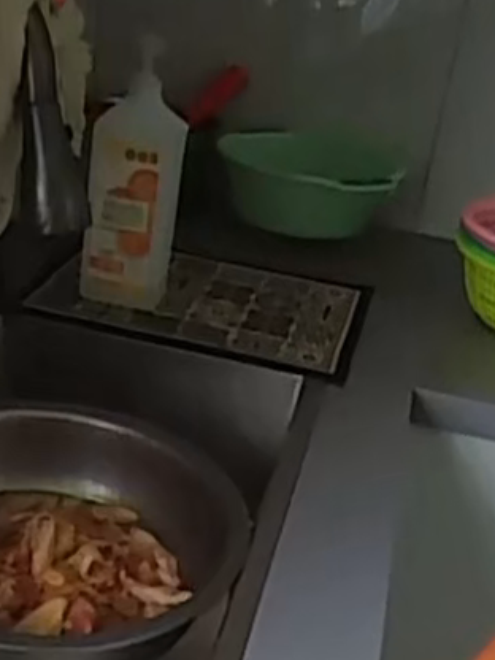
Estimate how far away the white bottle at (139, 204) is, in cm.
116.5
